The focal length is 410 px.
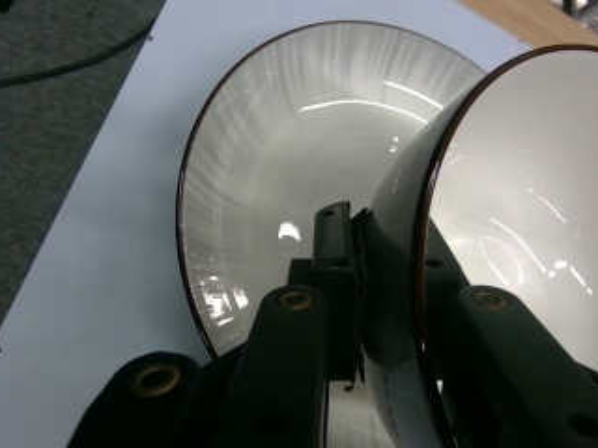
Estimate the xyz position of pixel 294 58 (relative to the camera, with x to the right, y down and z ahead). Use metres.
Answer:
(-0.002, -0.065, 0.160)

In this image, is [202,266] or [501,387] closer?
[501,387]

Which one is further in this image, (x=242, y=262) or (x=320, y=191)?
(x=320, y=191)

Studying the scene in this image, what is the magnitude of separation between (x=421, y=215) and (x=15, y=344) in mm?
123

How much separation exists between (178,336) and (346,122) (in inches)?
4.33

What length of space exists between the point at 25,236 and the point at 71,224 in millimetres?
672

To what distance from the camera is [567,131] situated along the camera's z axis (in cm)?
13.3

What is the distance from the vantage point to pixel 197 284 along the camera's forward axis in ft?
0.39

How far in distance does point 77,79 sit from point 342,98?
79.4cm

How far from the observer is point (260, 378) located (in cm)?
5.5

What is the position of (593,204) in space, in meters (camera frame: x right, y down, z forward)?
(0.117, -0.008, 0.151)

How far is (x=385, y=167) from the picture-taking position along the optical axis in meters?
0.18

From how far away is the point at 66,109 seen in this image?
778mm

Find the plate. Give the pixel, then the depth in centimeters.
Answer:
[242,159], 15.0 centimeters

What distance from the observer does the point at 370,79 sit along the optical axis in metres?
0.18

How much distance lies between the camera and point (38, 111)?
76.2 cm

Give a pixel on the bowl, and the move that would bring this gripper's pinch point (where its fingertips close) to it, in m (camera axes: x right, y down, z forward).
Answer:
(580,204), offset (0.094, -0.015, 0.041)

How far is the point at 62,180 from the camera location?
74.0 cm

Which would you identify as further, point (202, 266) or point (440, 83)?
point (440, 83)
